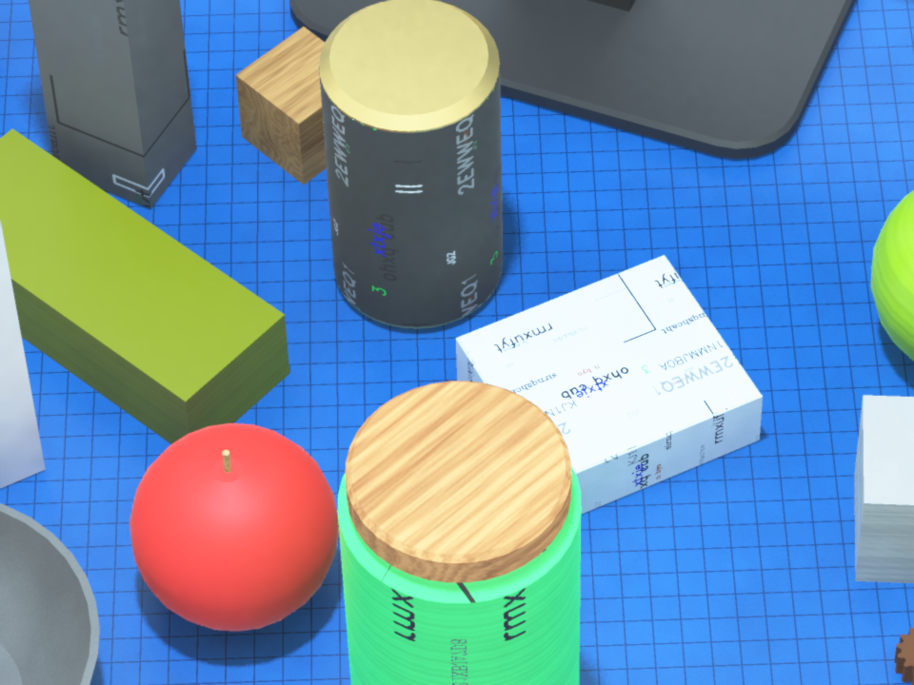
Query: Which of the cube at [286, 106] and the jar at [461, 542] is the camera farther from?
A. the jar
B. the cube
Result: B
Query: How far is the block at [130, 302] to the jar at [461, 542]?
A. 40 centimeters
B. 26 centimeters
C. 16 centimeters
Result: B
Query: depth of the block at [130, 302]
A. 294 centimeters
B. 139 centimeters
Result: B
Query: How distant is the can at [413, 161] from the cube at [286, 106]?
A. 3 centimeters
B. 6 centimeters
C. 12 centimeters
Result: C
Query: What's the depth of the can at [413, 161] in this frame?
A. 135 centimeters
B. 273 centimeters
C. 94 centimeters
D. 192 centimeters
Result: A
